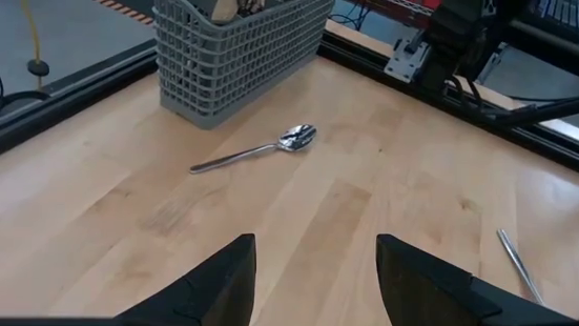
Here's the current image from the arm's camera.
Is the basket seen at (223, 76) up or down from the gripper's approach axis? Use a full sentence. For pointing at the basket seen at (223, 76), the required vertical shift in the gripper's own frame is up.
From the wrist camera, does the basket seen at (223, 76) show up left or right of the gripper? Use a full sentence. Horizontally, the basket seen at (223, 76) is offset from the gripper to the left.
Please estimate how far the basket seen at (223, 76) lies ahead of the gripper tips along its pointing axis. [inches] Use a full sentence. To be level with the basket seen at (223, 76), the gripper must still advance 12.4 inches.
